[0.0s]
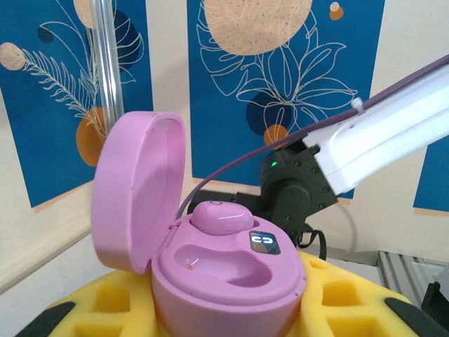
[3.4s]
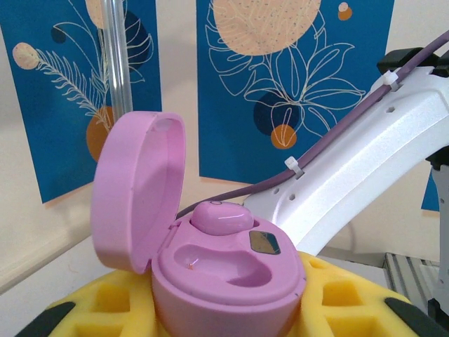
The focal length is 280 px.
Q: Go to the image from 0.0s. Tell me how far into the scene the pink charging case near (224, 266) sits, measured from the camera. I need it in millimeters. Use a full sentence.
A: The camera sees the pink charging case near (224, 266) at a depth of 71 mm.
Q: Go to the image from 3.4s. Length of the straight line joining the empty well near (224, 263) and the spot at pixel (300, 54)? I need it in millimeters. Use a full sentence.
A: The empty well near (224, 263) and the spot at pixel (300, 54) are 617 mm apart.
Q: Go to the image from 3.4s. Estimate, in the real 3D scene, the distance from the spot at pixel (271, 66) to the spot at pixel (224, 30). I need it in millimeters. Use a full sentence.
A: The distance from the spot at pixel (271, 66) to the spot at pixel (224, 30) is 140 mm.
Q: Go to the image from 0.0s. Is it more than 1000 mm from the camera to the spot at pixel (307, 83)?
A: Nope.
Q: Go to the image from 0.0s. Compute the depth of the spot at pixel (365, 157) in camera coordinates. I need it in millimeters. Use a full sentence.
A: The spot at pixel (365, 157) lies at roughly 251 mm from the camera.
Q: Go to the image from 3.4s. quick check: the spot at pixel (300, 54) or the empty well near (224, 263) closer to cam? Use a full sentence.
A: Between the spot at pixel (300, 54) and the empty well near (224, 263), the one that comes first in depth is the empty well near (224, 263).
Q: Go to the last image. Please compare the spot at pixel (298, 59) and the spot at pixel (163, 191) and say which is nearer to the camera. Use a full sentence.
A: Between the spot at pixel (298, 59) and the spot at pixel (163, 191), the one more in the foreground is the spot at pixel (163, 191).
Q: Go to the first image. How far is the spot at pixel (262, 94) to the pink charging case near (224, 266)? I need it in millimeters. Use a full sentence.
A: distance from the spot at pixel (262, 94) to the pink charging case near (224, 266) is roughly 614 mm
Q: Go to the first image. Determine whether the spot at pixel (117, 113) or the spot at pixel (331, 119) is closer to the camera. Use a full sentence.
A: Comparing how far the spot at pixel (117, 113) and the spot at pixel (331, 119) are from the camera, the nearer is the spot at pixel (331, 119).
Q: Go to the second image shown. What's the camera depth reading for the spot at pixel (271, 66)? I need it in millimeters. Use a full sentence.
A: Seen from the camera, the spot at pixel (271, 66) lies at a depth of 630 mm.
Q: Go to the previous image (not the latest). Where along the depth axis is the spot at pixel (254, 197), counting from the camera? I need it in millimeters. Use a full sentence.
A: The spot at pixel (254, 197) is at a depth of 307 mm.
